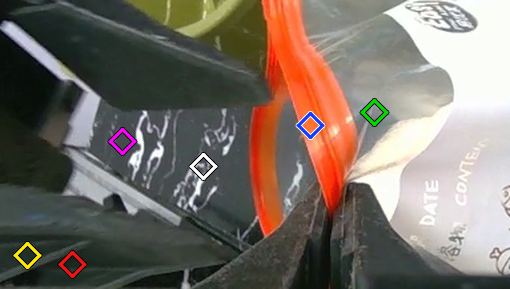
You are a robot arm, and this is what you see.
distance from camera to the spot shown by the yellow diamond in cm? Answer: 18.2 centimeters
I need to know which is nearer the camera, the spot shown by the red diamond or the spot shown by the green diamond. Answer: the spot shown by the green diamond
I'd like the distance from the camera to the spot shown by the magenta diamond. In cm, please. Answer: 74.2 centimeters
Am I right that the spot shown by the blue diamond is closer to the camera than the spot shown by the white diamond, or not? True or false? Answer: true
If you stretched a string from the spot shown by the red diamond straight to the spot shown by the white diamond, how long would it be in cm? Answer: 43.0 centimeters
